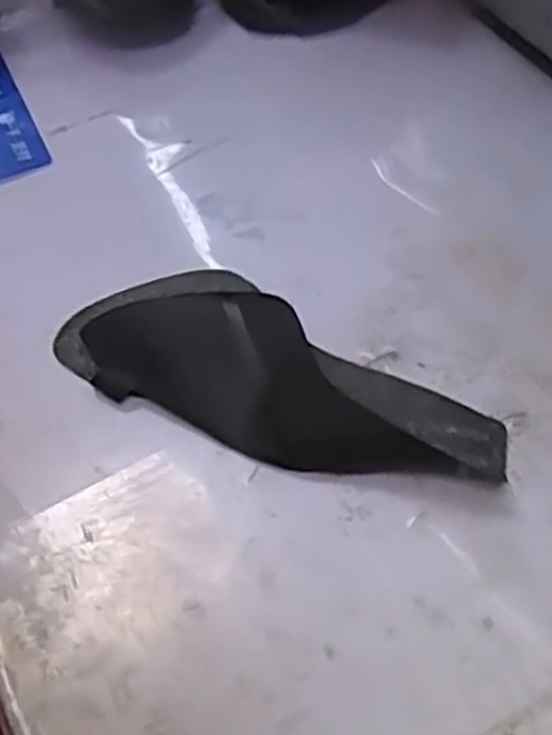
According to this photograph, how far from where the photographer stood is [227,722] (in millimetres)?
365

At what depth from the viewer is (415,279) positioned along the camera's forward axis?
0.495 metres

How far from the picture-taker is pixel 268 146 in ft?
1.863

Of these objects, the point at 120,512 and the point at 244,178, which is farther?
the point at 244,178

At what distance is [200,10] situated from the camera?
68.3cm

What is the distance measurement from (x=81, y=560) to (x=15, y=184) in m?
0.296

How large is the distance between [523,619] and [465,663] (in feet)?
0.110

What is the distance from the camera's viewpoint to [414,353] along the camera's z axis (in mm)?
472

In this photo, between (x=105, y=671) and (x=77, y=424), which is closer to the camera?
(x=105, y=671)

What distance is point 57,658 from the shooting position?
39.3 centimetres

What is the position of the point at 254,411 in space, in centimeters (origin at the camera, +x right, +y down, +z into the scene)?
(-1.2, 2.4, 45.7)

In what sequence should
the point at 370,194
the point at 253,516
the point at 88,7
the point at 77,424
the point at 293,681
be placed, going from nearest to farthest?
the point at 293,681 < the point at 253,516 < the point at 77,424 < the point at 370,194 < the point at 88,7

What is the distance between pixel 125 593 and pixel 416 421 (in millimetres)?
168

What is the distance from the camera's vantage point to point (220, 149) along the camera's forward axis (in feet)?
1.904

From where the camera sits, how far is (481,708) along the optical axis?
361 mm

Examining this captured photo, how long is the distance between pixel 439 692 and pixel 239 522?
123mm

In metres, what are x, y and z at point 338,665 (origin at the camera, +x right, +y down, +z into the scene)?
(0.028, 0.134, 0.378)

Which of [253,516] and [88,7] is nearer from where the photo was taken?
[253,516]

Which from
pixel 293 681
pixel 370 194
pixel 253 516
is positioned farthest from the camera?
pixel 370 194

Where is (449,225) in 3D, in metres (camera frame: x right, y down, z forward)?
(0.104, -0.085, 0.512)

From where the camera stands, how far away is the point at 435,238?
51.1 cm

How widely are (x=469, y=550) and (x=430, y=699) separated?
2.83 inches

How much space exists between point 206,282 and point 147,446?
0.115 m
